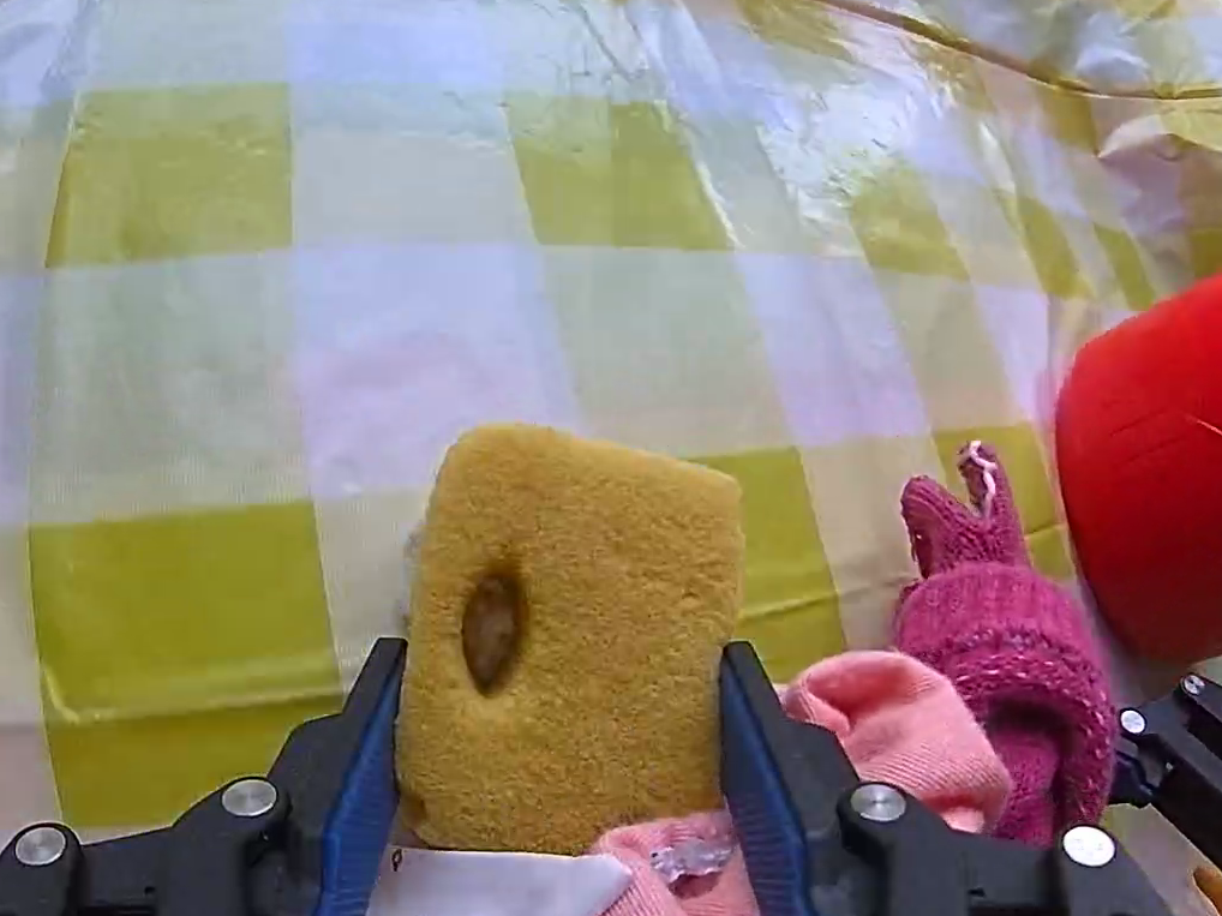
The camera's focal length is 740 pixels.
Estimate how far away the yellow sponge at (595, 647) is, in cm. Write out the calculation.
Physical size ~ 4.8 cm
Edges: (411, 628), (718, 661)
Size in the image = sqrt((718 - 411)**2 + (661 - 628)**2) = 309 px
Depth = focal length * physical size / size in the image = 740 * 4.8 / 309 = 11.5 cm
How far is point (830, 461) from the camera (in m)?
0.18
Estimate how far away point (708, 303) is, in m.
0.18
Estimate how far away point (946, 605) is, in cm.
12.9
